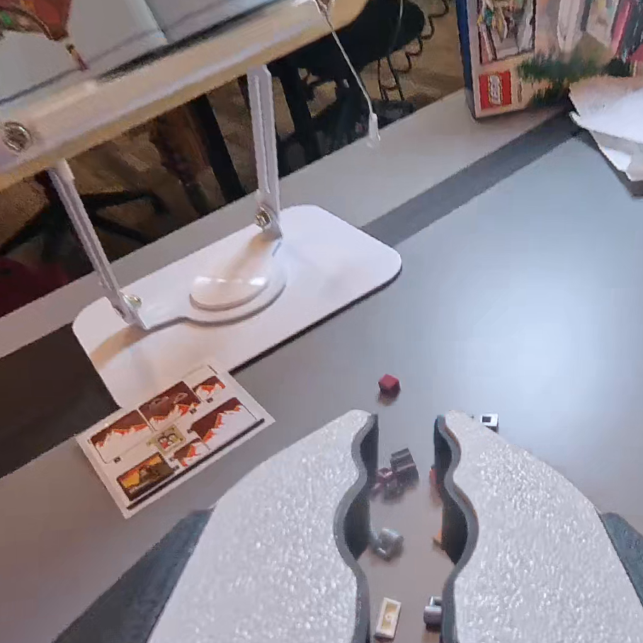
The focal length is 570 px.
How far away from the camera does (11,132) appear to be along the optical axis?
0.976ft

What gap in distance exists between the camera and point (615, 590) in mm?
69

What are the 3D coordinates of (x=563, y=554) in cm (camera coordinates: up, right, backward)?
(-3.5, 3.6, -7.6)

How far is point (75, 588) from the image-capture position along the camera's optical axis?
284 millimetres

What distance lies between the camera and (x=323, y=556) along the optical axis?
0.266 ft

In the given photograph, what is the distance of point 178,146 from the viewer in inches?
72.08

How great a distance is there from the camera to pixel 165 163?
117.28 inches

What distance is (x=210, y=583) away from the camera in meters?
0.078

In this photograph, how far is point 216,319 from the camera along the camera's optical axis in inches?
17.14

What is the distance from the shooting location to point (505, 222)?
0.458m
